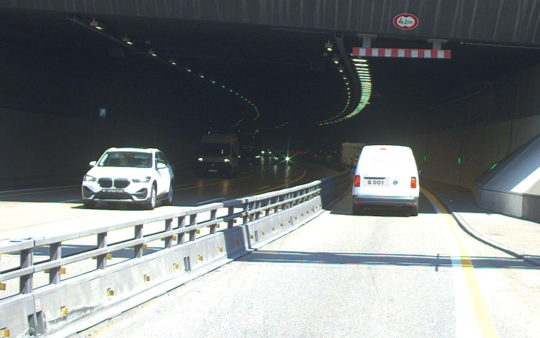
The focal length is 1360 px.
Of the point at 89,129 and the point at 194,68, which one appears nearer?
the point at 194,68

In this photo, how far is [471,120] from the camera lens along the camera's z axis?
71.9 meters

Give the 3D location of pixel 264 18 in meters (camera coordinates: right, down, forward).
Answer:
(-0.16, -4.45, 40.54)

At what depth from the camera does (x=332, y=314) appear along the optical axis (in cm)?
1370

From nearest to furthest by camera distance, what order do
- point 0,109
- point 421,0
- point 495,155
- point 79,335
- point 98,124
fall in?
1. point 79,335
2. point 421,0
3. point 0,109
4. point 495,155
5. point 98,124

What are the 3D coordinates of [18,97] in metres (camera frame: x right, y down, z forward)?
(-10.60, -3.00, 57.70)

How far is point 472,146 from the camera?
7139cm

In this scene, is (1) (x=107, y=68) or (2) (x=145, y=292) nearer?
(2) (x=145, y=292)

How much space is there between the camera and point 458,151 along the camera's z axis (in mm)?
77174

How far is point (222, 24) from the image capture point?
1610 inches

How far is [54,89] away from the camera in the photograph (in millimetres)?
63461

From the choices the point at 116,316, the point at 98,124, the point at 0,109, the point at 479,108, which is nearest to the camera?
the point at 116,316

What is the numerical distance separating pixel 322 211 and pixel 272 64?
77.2ft

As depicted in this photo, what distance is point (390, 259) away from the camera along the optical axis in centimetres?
2118

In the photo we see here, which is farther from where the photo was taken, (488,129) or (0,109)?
(488,129)

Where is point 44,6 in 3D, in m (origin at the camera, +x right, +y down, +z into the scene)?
(-6.74, -4.82, 40.94)

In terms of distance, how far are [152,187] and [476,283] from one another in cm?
1892

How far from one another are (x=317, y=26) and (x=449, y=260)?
19876 mm

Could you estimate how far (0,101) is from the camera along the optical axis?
55.2 meters

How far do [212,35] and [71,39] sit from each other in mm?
8020

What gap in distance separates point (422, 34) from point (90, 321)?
29.6 m

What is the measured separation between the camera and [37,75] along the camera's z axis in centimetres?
6056

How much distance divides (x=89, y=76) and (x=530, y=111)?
2809 cm
